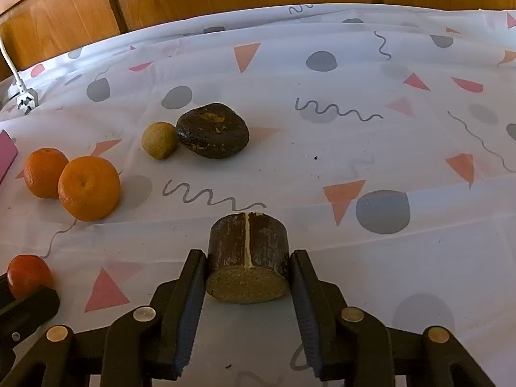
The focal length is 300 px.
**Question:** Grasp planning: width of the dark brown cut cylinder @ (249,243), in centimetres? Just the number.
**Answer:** 3.2

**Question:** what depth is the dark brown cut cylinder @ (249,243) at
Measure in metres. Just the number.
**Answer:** 0.111

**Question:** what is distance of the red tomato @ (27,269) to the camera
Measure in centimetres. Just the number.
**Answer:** 12.3

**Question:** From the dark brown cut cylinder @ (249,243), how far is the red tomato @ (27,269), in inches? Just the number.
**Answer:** 4.9

